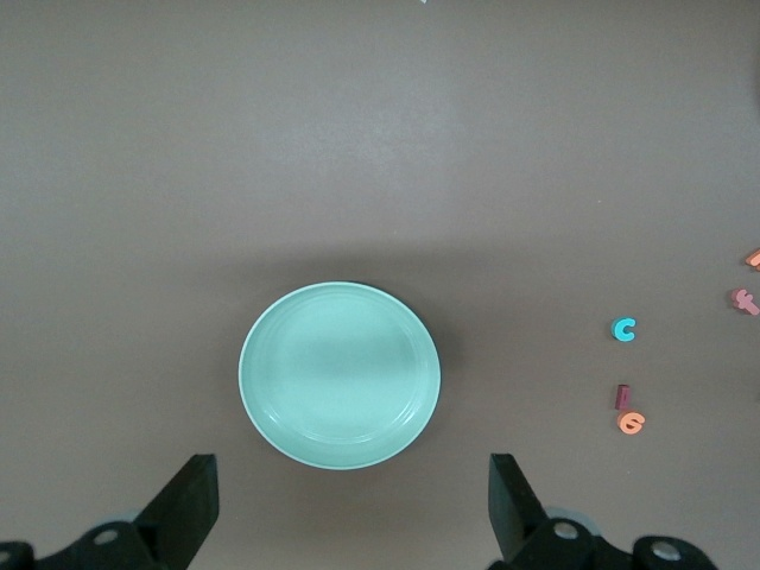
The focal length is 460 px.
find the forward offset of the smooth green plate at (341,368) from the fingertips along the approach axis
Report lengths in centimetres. 30.3 cm.
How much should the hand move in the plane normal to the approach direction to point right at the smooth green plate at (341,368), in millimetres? 33 mm left, 45 mm down.
